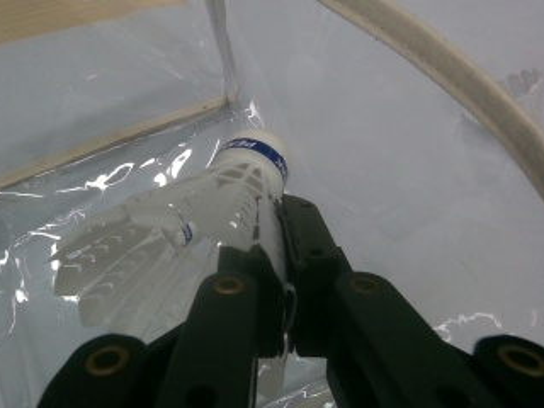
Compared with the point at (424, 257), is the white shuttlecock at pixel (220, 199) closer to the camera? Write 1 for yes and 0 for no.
1

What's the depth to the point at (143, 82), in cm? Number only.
29.7

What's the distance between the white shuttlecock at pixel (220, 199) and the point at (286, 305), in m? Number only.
0.041

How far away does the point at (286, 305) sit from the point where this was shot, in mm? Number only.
83

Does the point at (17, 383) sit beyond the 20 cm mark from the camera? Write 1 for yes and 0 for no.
1

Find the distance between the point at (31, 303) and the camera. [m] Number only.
0.246

